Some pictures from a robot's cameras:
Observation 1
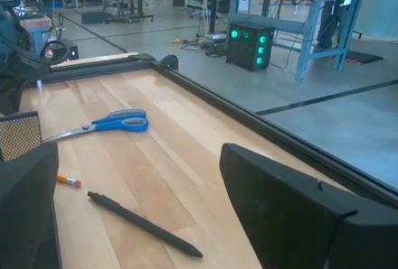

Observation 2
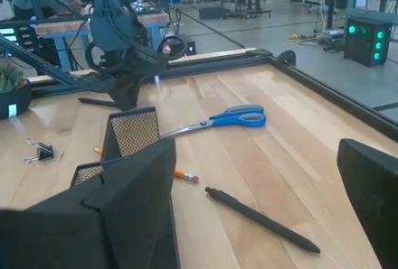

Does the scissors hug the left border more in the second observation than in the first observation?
no

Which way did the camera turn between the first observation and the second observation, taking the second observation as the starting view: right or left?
right

